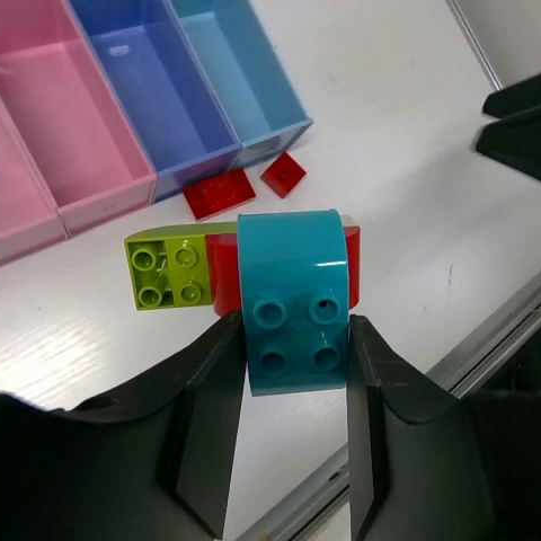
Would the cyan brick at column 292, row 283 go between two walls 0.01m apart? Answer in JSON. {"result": false}
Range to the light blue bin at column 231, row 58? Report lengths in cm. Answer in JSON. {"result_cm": 45.1}
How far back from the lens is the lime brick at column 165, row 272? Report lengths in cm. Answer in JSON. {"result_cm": 16.5}
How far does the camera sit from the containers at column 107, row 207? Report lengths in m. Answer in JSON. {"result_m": 0.347}
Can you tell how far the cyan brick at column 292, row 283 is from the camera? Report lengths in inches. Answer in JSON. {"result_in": 5.1}
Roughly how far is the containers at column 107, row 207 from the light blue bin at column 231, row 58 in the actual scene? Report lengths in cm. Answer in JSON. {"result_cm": 21.4}
